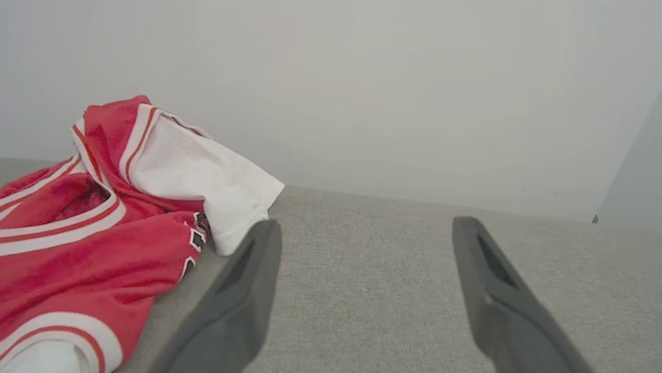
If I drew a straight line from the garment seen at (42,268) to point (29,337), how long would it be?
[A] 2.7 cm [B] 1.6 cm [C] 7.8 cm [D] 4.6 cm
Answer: [D]
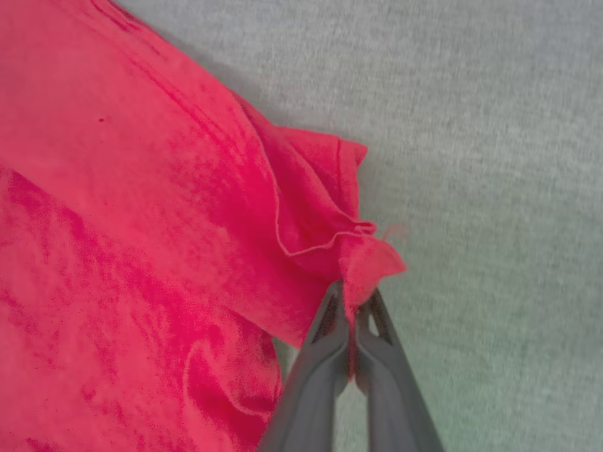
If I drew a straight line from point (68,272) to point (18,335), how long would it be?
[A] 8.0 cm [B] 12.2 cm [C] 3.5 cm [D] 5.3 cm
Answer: [C]
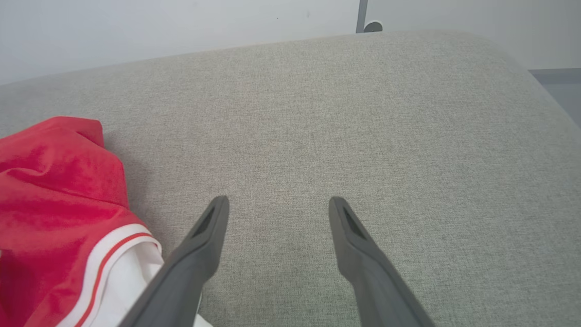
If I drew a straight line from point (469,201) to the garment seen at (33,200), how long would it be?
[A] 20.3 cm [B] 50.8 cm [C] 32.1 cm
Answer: [C]
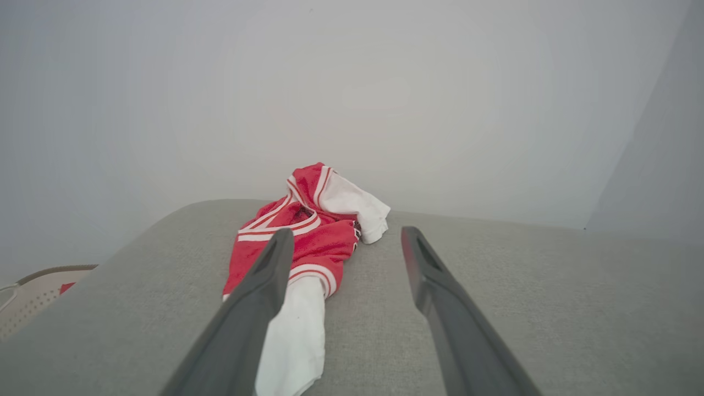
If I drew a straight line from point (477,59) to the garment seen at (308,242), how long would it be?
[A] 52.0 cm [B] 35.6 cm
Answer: [A]
